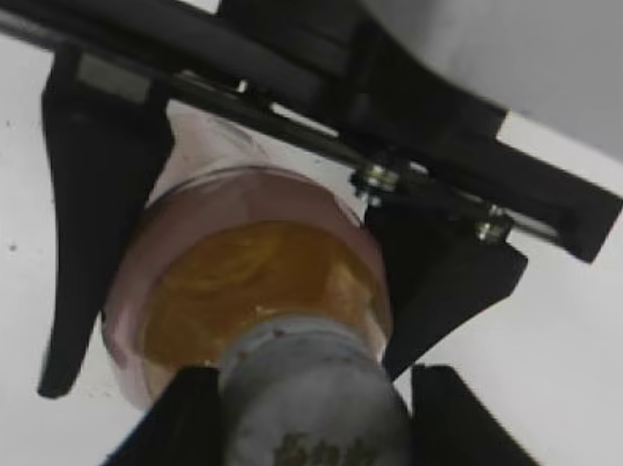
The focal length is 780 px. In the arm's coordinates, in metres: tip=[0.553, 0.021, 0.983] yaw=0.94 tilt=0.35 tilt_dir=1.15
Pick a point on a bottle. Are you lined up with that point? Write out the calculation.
Bottle: pixel (252, 276)
Going straight down, the gripper lands at: (318, 429)
Error right in the picture ≈ -0.002 m
Error up in the picture ≈ 0.017 m
Picture right, in the arm's axes = (cos(yaw), sin(yaw)) = (cos(0.94), sin(0.94)) = (0.590, 0.808)
Picture up, in the arm's axes = (-sin(yaw), cos(yaw)) = (-0.808, 0.590)
Move = error right × picture right + error up × picture up = -0.002 × (0.590, 0.808) + 0.017 × (-0.808, 0.590) = (-0.015, 0.008) m
New position = tip + move = (0.553, 0.021) + (-0.015, 0.008) = (0.538, 0.029) m
Distance to move = √((-0.015)² + 0.008²) = 0.017 m
Lined up (within 0.02 m)? 0.017 < 0.02, so yes
